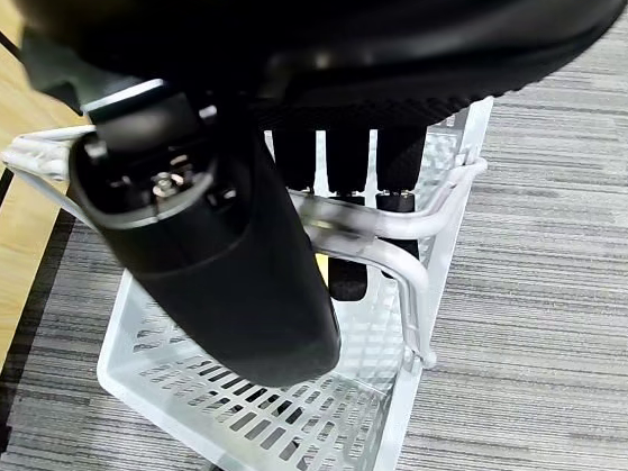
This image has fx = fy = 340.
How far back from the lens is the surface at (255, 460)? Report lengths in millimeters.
260 millimeters
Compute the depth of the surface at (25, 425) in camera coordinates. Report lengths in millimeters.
586 millimeters
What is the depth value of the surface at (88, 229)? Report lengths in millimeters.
709 millimeters
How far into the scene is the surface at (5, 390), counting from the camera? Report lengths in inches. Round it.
24 inches
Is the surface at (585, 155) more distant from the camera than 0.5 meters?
Yes
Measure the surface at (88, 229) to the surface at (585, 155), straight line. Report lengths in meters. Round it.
1.03 meters
